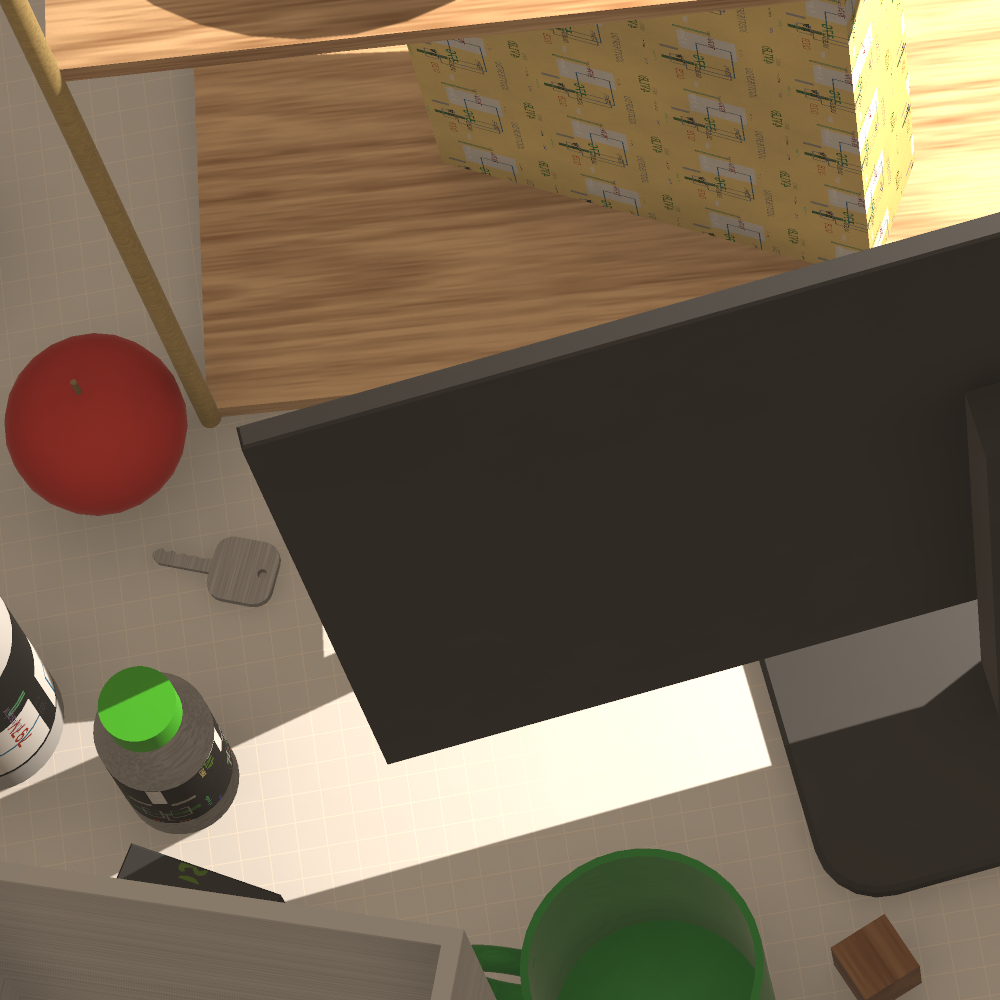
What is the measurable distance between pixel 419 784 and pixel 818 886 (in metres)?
0.162

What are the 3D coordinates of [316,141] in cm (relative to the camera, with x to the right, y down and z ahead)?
(-7.6, -14.9, 184.7)

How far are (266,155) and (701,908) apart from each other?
38.1 cm

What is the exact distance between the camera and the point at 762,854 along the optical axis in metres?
1.722

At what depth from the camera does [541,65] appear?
1.712m

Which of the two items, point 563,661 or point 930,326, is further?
point 563,661

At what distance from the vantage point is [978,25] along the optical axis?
6.005ft

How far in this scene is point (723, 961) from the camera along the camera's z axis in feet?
5.591

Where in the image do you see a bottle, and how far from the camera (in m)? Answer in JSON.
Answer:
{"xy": [165, 750], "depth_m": 1.684}

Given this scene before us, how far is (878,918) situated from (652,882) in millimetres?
89

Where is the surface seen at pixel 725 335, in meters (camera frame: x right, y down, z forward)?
(0.071, -0.051, 1.394)

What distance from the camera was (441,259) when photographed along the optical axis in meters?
1.821

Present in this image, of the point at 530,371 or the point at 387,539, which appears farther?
the point at 387,539

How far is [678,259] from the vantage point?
1.808 metres

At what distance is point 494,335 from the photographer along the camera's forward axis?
1806mm

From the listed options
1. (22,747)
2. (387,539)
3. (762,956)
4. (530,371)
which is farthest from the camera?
(22,747)

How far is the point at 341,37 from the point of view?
1519 mm

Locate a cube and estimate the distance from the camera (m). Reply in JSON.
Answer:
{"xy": [876, 962], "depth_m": 1.676}

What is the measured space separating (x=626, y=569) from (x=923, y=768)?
0.217 meters
